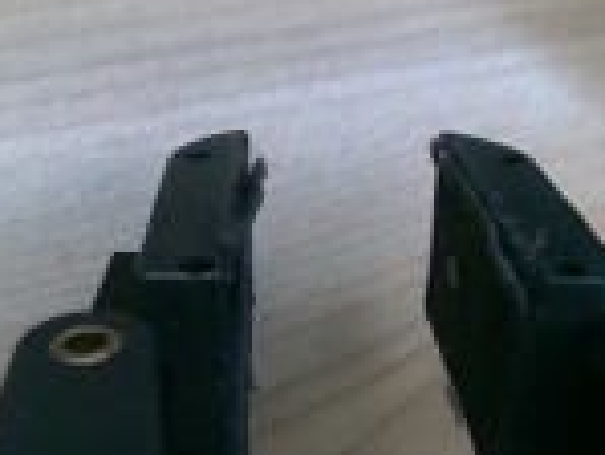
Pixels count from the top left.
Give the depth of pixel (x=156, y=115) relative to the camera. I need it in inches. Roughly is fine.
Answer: 5 inches
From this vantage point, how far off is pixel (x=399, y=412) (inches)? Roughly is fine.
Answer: 5 inches
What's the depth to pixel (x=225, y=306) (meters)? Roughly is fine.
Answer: 0.07 meters
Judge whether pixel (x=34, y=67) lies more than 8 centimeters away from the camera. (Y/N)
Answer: Y
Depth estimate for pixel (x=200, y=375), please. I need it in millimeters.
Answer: 76 millimeters
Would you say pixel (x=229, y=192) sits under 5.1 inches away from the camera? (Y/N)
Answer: Y
